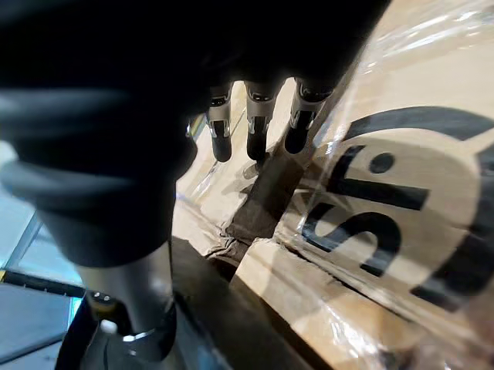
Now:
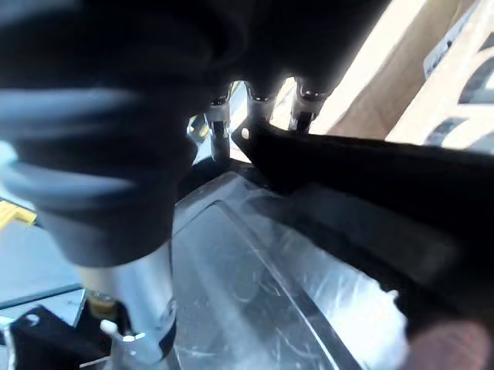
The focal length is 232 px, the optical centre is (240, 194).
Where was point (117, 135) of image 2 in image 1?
on the gripper
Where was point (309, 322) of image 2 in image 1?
out of view
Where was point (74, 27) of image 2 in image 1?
on the gripper
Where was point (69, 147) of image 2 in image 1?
on the gripper
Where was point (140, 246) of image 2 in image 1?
on the gripper
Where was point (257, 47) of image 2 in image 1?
on the gripper
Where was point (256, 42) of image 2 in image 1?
on the gripper
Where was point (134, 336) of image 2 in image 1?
on the gripper
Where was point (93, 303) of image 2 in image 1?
on the gripper
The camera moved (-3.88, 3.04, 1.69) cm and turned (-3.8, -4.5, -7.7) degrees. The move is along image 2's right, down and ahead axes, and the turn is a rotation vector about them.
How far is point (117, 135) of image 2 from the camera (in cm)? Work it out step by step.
Match in image 1: it moves with the camera, so can't triangulate
Depth ≈ 5.0 cm
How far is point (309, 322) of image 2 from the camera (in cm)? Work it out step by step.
Match in image 1: out of view, so can't triangulate
Depth ≈ 9.4 cm
